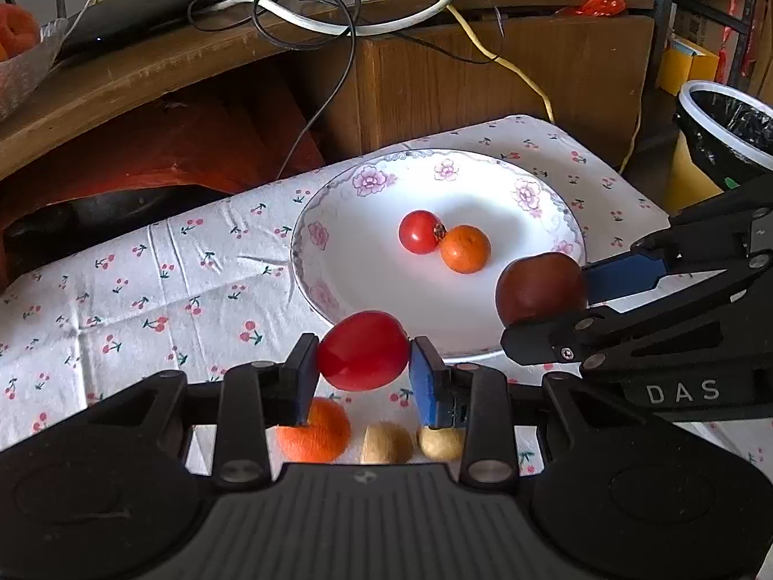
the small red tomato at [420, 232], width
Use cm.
2.8 cm
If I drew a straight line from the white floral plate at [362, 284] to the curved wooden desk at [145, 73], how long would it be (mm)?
196 mm
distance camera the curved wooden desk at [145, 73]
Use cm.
22.8 cm
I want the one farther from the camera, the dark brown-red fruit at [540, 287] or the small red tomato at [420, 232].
the small red tomato
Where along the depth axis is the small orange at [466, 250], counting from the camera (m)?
0.253 m
